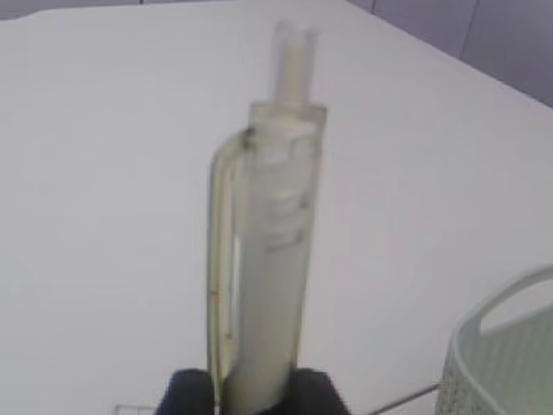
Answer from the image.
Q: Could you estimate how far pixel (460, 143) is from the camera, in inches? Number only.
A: 26.4
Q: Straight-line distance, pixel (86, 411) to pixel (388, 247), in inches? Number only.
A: 9.5
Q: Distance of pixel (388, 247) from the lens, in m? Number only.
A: 0.509
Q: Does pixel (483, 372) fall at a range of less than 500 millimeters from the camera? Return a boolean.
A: True
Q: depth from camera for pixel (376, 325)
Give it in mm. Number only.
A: 437
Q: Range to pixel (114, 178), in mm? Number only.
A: 528
